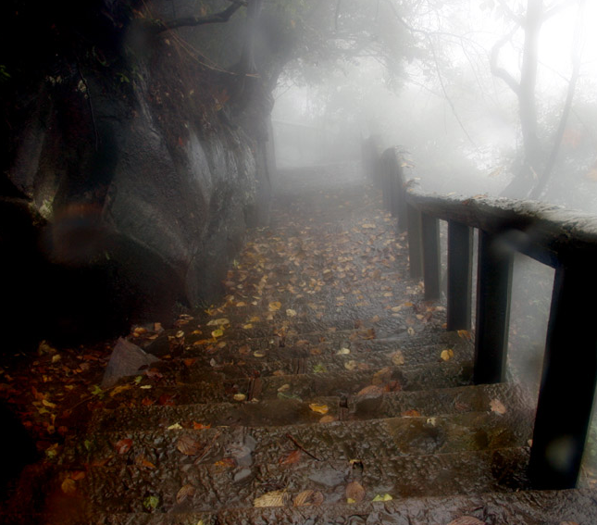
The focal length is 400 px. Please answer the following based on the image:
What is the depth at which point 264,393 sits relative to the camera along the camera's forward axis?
104 inches

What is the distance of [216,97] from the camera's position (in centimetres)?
621

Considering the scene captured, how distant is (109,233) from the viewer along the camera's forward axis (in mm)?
3482

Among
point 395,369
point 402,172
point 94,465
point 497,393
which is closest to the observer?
point 94,465

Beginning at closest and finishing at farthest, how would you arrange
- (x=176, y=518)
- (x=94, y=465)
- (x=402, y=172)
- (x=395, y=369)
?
(x=176, y=518) < (x=94, y=465) < (x=395, y=369) < (x=402, y=172)

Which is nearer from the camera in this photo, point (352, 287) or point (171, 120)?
point (171, 120)

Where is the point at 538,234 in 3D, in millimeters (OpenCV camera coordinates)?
(892, -103, 1456)

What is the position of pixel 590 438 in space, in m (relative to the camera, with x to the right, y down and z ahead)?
(4.70, 2.83, 6.24)

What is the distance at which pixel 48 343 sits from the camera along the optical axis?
3367mm

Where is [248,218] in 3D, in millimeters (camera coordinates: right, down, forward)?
(-980, -854, 7810)

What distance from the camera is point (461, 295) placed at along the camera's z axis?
3.14 m

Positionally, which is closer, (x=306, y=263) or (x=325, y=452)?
(x=325, y=452)

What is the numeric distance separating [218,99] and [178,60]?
1.48 m

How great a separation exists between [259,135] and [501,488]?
29.7ft

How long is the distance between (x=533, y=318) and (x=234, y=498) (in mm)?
8953

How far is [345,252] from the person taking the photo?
6.76 m

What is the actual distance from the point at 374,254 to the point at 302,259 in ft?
3.95

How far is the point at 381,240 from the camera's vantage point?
693cm

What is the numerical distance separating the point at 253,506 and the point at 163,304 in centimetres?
304

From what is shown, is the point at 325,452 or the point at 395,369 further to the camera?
the point at 395,369

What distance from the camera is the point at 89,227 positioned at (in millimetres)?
3334

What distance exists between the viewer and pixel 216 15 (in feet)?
12.8

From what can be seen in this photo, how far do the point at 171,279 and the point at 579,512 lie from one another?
3704 mm
